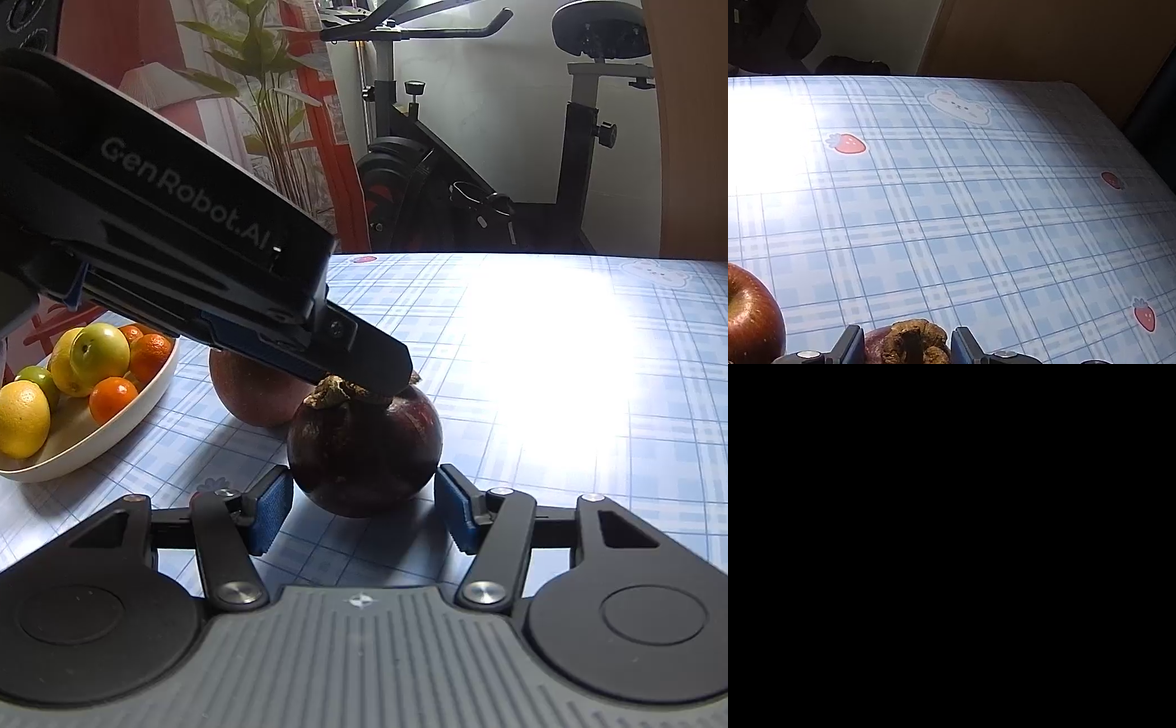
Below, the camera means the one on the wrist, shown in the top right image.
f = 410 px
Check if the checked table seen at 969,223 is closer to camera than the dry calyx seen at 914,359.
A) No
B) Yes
A) No
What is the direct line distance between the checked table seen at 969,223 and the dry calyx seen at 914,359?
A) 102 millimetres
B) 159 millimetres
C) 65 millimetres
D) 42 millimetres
B) 159 millimetres
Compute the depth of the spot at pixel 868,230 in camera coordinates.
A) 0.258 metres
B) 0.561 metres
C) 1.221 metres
A) 0.258 metres
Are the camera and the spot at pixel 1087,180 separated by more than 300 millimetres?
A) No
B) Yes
B) Yes
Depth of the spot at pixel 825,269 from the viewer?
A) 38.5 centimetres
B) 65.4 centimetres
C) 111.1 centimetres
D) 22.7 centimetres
D) 22.7 centimetres
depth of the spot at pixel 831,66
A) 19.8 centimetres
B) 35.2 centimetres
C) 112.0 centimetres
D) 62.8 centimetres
C) 112.0 centimetres
